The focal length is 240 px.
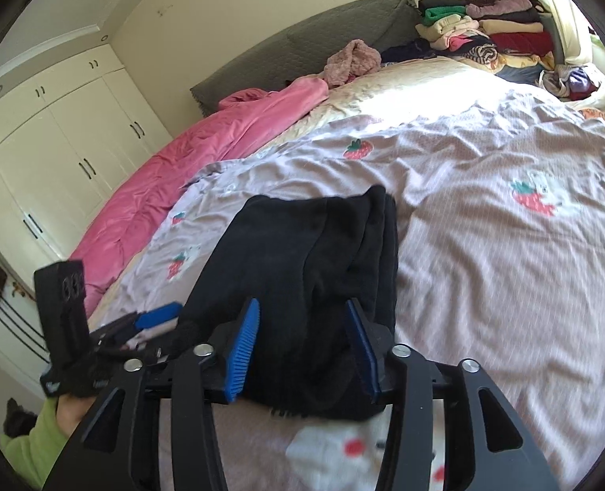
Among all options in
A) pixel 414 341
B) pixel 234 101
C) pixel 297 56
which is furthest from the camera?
pixel 297 56

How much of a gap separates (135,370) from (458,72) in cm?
104.1

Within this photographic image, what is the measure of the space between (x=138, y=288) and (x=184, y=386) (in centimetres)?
53.4

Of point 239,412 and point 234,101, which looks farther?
point 234,101

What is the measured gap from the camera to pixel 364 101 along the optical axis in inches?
27.64

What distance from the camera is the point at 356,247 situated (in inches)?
7.57

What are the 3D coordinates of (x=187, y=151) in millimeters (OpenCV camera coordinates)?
(-543, -445, 994)

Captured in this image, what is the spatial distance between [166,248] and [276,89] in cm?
178.1

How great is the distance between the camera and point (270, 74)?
5.435 ft

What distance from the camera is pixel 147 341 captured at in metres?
0.14

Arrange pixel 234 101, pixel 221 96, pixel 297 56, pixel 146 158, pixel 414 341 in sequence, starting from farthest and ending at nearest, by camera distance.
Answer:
pixel 146 158 → pixel 221 96 → pixel 297 56 → pixel 234 101 → pixel 414 341

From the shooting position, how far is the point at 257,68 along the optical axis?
1.64 m

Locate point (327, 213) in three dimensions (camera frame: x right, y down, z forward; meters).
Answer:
(0.024, -0.032, 0.238)

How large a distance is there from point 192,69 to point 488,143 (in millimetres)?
2675

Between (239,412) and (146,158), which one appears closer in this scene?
(239,412)

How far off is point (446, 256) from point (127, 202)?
1167mm

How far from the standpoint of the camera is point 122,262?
28.09 inches

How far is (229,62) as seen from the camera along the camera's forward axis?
1.72m

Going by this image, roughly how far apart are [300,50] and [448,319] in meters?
2.08

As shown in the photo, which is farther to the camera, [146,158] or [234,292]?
[146,158]

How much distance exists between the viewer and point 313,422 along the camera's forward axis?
13.9 cm

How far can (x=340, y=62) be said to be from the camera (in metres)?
1.23

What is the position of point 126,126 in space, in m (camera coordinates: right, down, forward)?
(-1.924, -1.297, 1.893)
